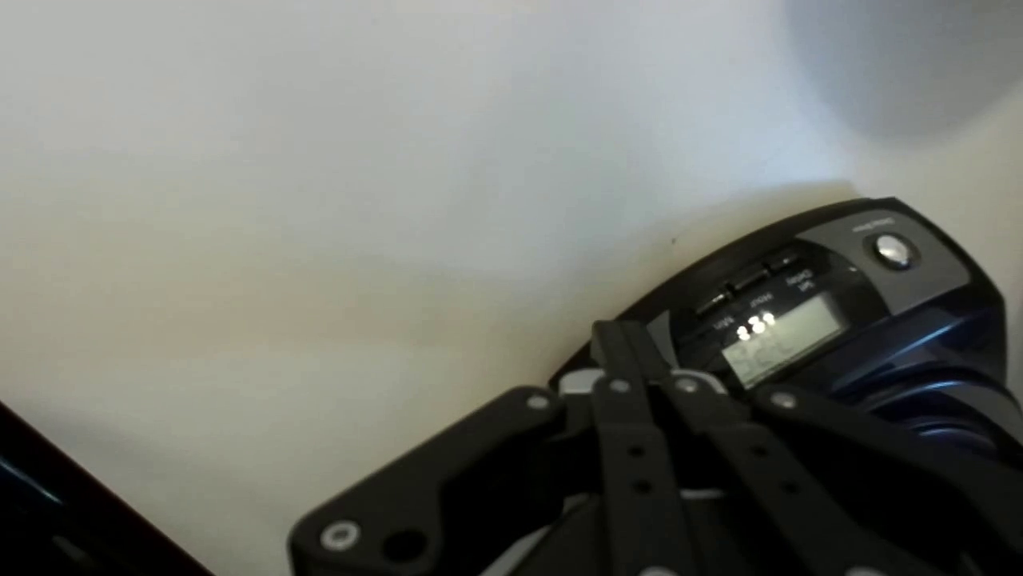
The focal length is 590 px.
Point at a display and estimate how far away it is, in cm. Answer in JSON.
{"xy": [776, 338], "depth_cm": 16.9}
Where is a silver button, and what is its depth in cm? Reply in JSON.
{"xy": [893, 249], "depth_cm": 17.8}
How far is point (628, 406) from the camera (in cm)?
11.8
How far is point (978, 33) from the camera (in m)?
0.192
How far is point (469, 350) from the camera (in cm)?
18.2
